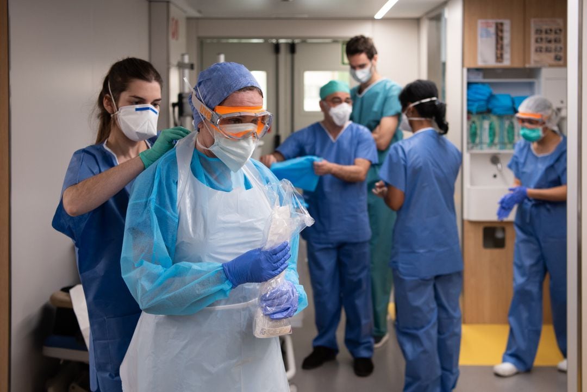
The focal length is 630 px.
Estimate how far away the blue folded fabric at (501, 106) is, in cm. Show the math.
Edges: (488, 104), (513, 104)
True span ≈ 17.1 cm
Span in pixels = 513 − 488 = 25 px
Depth = focal length × true span / span in pixels = 630 × 17.1 / 25 = 430.9 cm
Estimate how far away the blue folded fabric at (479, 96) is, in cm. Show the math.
Edges: (479, 82), (479, 113)
True span ≈ 20.0 cm
Span in pixels = 113 − 82 = 31 px
Depth = focal length × true span / span in pixels = 630 × 20.0 / 31 = 406.5 cm
